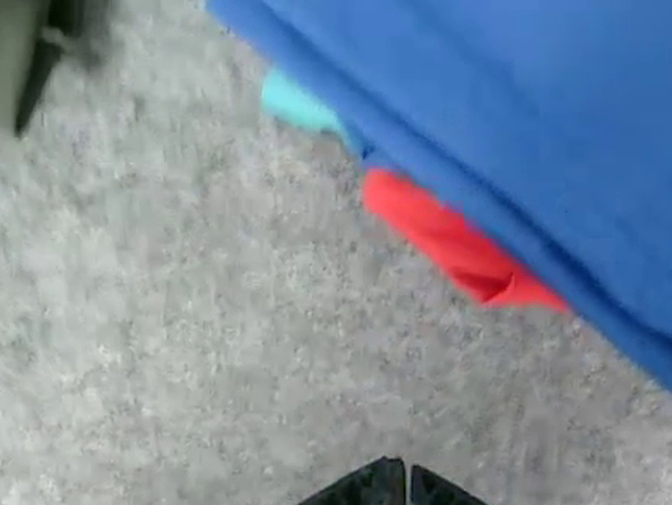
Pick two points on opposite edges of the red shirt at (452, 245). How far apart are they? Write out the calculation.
True span ~ 5.0 cm
Endpoints: (366, 174), (523, 303)
Span in the image = sqrt((523 - 366)**2 + (303 - 174)**2) = 203 px
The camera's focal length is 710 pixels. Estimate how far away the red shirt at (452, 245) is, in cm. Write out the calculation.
Distance = focal length * true span / span in the image = 710 * 5.0 / 203 = 17.5 cm
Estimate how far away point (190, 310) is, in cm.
21.7
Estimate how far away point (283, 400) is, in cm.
22.9
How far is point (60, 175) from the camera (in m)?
0.202
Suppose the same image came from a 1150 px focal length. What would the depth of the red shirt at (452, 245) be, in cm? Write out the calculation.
Distance = focal length * true span / span in the image = 1150 * 5.0 / 203 = 28.3 cm
